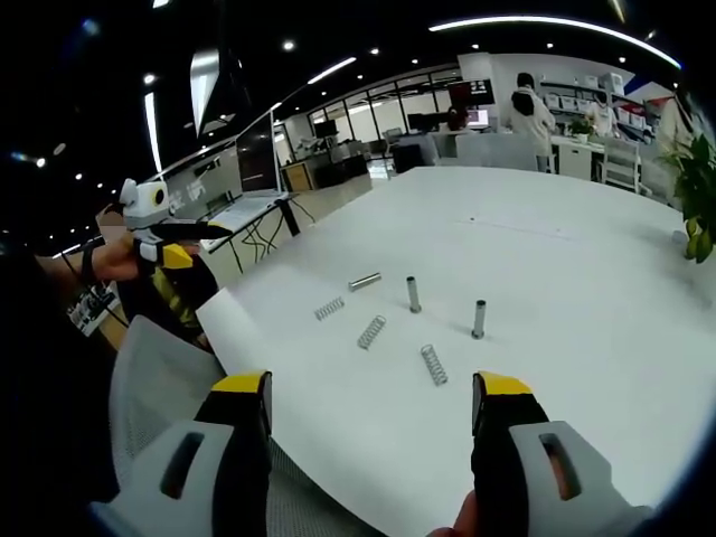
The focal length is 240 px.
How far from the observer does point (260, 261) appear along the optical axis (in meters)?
0.642

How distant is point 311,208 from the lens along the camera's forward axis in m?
3.704

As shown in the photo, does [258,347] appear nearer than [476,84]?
Yes

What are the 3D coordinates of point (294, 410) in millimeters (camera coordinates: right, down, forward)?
(-91, 170, 248)

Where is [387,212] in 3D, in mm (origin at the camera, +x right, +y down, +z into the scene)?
(59, -186, 702)

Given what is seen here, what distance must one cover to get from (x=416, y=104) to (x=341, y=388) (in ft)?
20.697

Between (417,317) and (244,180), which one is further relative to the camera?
(244,180)

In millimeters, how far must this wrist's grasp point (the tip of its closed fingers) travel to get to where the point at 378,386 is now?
149

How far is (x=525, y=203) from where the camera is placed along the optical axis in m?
0.556

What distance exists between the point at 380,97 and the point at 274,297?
6.259 meters

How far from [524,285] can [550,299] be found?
0.053 meters

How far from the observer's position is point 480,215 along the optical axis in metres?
0.545

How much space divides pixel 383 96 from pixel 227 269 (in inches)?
211.81

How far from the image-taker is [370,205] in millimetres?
793

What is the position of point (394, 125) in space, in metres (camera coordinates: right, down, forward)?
(0.654, -3.697, 5.088)

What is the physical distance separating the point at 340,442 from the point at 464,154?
1.322 metres

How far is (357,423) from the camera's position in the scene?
0.725 ft

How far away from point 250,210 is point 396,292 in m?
0.471

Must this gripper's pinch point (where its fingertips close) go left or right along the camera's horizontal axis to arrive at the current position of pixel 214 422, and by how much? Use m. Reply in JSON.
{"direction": "left", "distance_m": 0.051}

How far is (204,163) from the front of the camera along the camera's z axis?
4276 mm

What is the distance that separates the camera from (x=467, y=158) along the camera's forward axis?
1086mm

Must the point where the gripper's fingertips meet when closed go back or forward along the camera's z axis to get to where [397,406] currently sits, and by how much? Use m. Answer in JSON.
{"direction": "forward", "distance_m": 0.103}

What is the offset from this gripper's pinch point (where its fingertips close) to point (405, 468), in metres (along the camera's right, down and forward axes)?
(0.032, 0.125, 0.042)

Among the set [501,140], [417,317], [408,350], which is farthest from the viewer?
[501,140]

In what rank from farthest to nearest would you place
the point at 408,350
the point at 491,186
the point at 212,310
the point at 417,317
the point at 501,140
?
the point at 501,140, the point at 491,186, the point at 212,310, the point at 417,317, the point at 408,350

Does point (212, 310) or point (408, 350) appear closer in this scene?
point (408, 350)

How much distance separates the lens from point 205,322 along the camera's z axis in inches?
17.84
